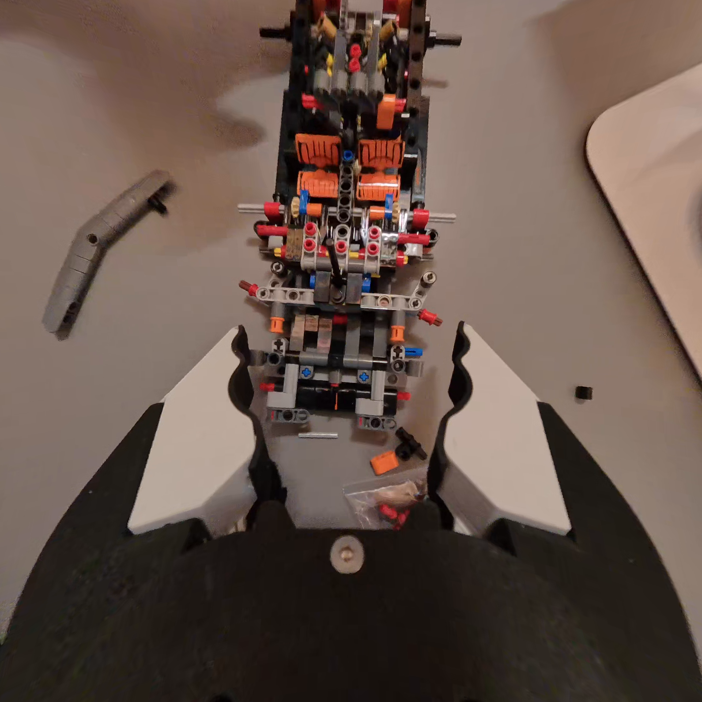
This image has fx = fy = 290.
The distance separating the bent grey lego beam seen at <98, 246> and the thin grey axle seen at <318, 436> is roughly 0.170 metres.
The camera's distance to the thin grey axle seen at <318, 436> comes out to 0.179 metres.
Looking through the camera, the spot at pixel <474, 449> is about 0.072 metres away.
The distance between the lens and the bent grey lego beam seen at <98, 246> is 0.172 metres.
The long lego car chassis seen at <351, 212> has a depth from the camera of 0.154 metres.
